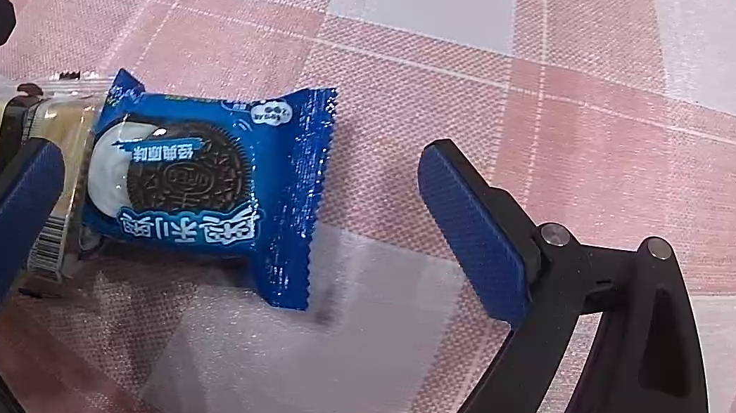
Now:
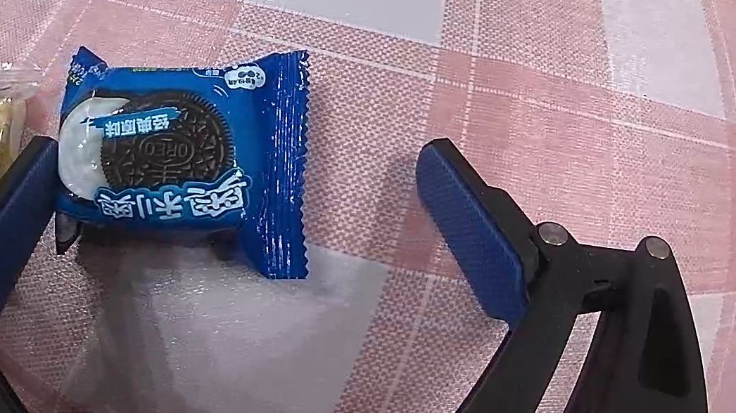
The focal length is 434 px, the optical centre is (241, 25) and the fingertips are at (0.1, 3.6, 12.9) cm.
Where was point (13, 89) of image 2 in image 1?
[96, 98]
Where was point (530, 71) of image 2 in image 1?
[594, 80]
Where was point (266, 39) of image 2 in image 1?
[349, 49]
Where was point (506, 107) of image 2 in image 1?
[573, 113]
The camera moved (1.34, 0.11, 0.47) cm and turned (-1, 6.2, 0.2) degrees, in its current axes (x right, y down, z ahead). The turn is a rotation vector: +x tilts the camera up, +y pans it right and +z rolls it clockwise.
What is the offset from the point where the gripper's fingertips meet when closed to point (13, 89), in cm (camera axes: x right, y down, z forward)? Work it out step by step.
In image 1: (96, 98)
Lens distortion: too large to triangulate
Depth ≈ 14.3 cm
Right of the camera ≈ -8.4 cm
Down from the camera ≈ 2.4 cm
Offset = (right, down, depth) - fingertips = (-8.4, 2.4, 14.3) - (0.1, 3.6, 12.9) = (-8.5, -1.2, 1.4) cm
If I closed now, would that point be between the fingertips? no
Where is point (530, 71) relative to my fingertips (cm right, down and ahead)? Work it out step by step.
In image 1: (594, 80)
Lens distortion: too large to triangulate
Depth ≈ 12.4 cm
Right of the camera ≈ 9.9 cm
Down from the camera ≈ 1.6 cm
Offset = (right, down, depth) - fingertips = (9.9, 1.6, 12.4) - (0.1, 3.6, 12.9) = (9.8, -2.0, -0.5) cm
If I closed now, would that point be between the fingertips? no
